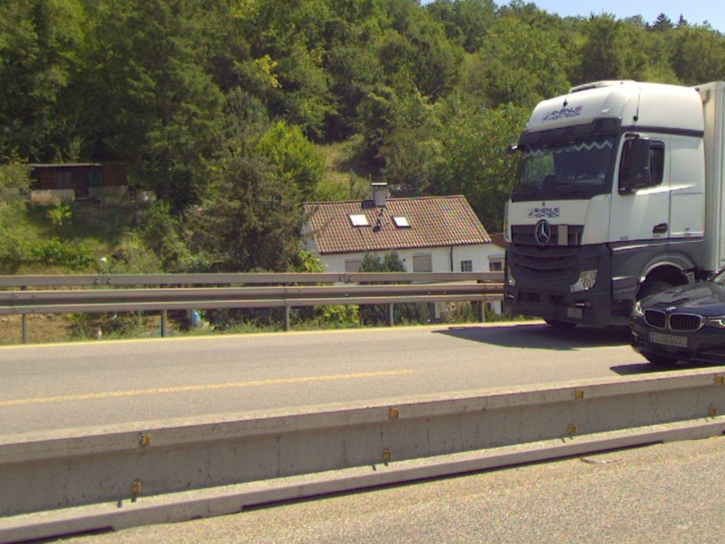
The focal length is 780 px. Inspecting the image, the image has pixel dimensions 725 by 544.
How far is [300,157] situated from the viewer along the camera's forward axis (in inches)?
2108

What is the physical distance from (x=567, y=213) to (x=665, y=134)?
6.40 ft

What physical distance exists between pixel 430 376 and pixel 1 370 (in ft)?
14.8

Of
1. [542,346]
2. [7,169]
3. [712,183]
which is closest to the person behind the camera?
[542,346]

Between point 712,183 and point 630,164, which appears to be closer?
point 712,183

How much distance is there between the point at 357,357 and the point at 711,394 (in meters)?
4.44

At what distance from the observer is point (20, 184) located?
58.1m

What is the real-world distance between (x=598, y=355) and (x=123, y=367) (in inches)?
226

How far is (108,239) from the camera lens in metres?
53.6

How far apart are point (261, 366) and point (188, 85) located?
50923 millimetres

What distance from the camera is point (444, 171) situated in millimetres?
61164

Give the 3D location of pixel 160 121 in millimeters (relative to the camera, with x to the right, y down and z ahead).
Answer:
(-14134, -10194, 55193)

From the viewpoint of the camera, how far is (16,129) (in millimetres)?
64506

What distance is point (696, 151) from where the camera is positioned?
39.6ft

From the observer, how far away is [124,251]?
1795 inches

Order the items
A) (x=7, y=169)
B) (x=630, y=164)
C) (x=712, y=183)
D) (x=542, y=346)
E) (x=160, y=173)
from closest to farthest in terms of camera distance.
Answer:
(x=542, y=346) < (x=712, y=183) < (x=630, y=164) < (x=7, y=169) < (x=160, y=173)

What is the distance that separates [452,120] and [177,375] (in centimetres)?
6689

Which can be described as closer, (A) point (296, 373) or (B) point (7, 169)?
(A) point (296, 373)

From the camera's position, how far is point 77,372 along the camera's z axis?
325 inches

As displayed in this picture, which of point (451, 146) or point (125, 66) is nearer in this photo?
point (125, 66)

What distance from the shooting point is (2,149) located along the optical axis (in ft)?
178

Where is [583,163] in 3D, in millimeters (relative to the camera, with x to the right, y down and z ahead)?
(4050, -1910, 14000)

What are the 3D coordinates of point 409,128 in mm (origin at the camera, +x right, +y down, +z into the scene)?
(4126, -12085, 67714)
